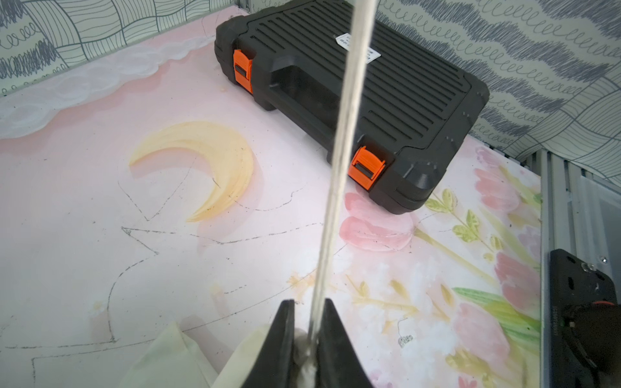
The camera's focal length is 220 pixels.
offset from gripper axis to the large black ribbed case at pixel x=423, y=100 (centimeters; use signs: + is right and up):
16, 5
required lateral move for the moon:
left
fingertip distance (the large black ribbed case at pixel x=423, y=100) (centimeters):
31
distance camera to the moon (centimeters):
31
